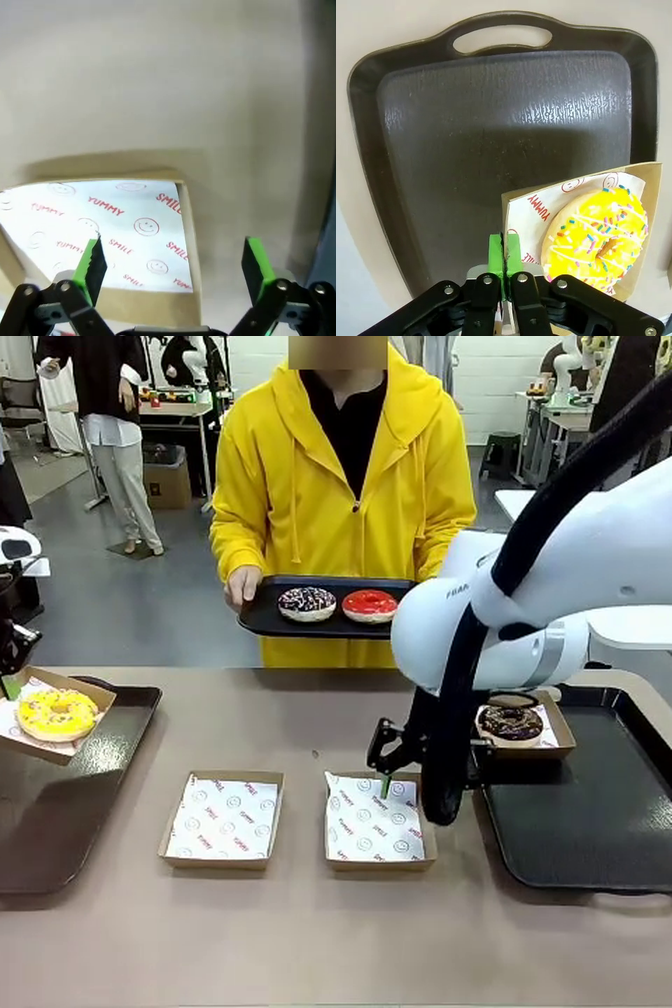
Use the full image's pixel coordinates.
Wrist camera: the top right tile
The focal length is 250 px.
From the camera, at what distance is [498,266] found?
0.374 feet

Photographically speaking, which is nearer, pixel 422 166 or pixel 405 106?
pixel 405 106

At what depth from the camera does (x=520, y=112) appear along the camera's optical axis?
232 millimetres

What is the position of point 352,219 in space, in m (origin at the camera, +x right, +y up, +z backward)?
(-0.184, -0.063, -0.267)

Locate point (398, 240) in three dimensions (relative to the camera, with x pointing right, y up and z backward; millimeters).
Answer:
(-119, -81, -261)

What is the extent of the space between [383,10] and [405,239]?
0.247 metres

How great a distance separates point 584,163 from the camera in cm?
25.1

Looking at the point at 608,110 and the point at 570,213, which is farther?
the point at 608,110

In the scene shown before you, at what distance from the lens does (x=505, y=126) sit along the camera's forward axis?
236mm

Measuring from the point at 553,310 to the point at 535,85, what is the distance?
0.619 feet

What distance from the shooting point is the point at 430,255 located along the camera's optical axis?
0.934 ft

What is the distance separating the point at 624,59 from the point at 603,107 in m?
0.055

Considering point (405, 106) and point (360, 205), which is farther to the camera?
point (360, 205)

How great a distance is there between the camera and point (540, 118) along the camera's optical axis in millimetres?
235

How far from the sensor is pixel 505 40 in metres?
0.209

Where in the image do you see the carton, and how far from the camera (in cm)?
(651,181), 17.6 cm

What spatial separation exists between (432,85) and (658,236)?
33.7cm

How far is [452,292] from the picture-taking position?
0.092 meters
